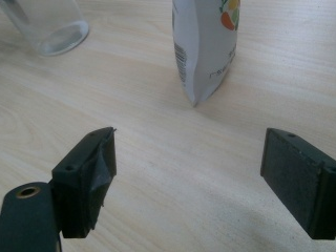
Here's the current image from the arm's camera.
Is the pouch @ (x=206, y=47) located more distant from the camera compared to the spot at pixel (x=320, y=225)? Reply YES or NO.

YES

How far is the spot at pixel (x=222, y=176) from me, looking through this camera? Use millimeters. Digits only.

148

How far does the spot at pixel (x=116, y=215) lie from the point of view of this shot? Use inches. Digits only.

5.9

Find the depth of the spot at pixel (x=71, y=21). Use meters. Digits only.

0.276

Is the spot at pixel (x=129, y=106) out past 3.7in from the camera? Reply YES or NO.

YES

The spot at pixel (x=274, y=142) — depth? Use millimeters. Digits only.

89

